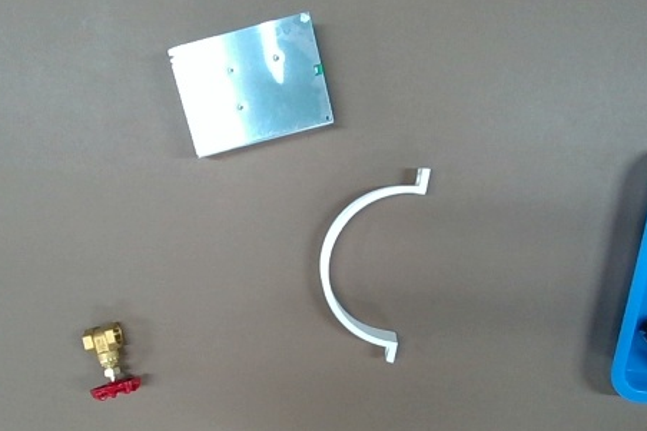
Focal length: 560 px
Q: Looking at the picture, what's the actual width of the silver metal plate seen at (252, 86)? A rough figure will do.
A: 13 cm.
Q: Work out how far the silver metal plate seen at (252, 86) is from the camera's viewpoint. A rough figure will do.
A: 50 cm.
